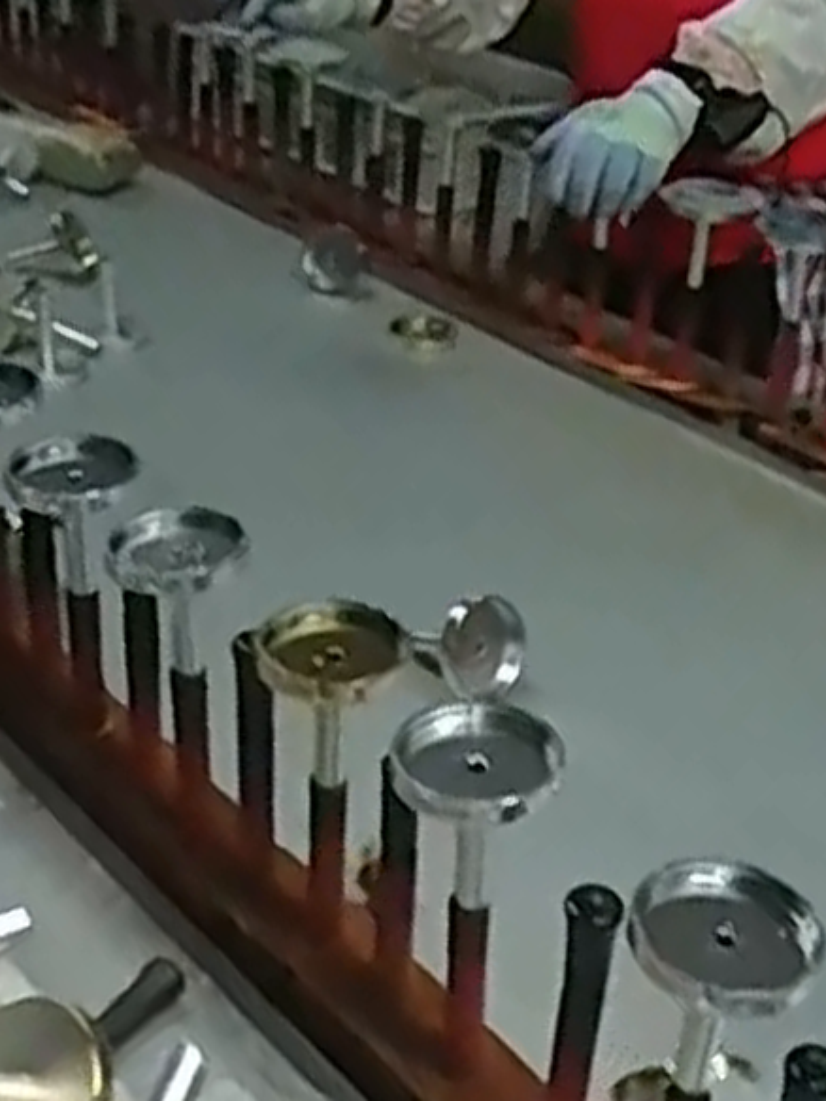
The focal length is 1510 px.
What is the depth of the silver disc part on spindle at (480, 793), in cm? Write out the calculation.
Endpoints: (474, 701), (474, 911)
Physical span ≈ 8.4 cm
Apparent span = 911 - 701 = 210 px
Depth = focal length * physical span / apparent span = 1510 * 8.4 / 210 = 60.4 cm
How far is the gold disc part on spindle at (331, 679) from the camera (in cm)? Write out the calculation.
Endpoints: (329, 598), (329, 789)
Physical span ≈ 8.4 cm
Apparent span = 789 - 598 = 191 px
Depth = focal length * physical span / apparent span = 1510 * 8.4 / 191 = 66.4 cm
